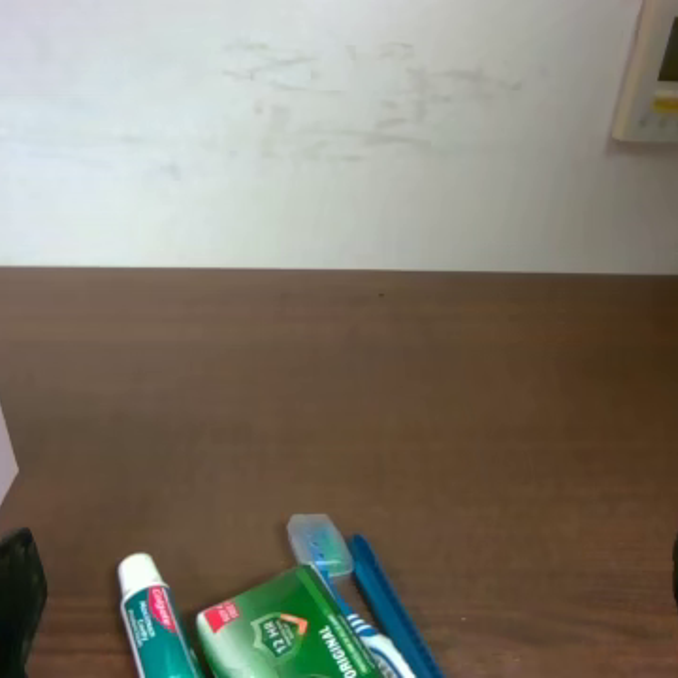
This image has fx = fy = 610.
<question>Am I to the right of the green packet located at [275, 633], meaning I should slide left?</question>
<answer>Yes</answer>
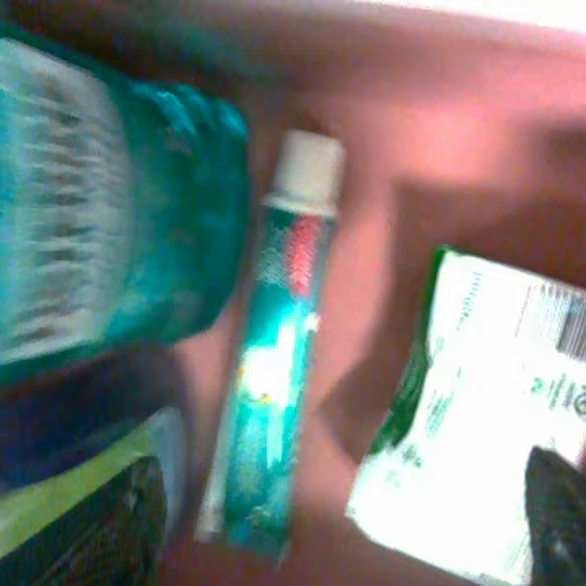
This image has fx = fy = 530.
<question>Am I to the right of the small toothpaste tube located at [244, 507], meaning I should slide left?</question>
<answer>Yes</answer>
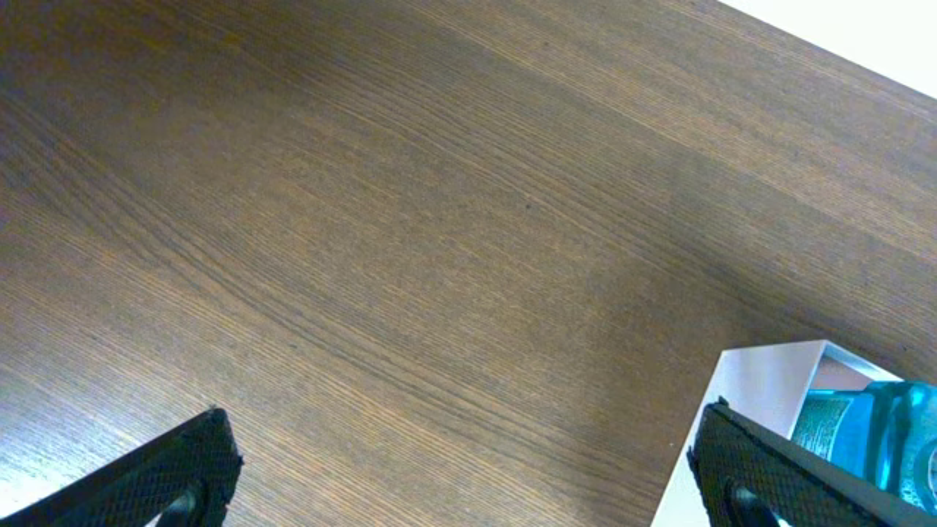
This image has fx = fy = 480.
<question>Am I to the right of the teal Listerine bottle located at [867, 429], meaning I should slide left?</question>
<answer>No</answer>
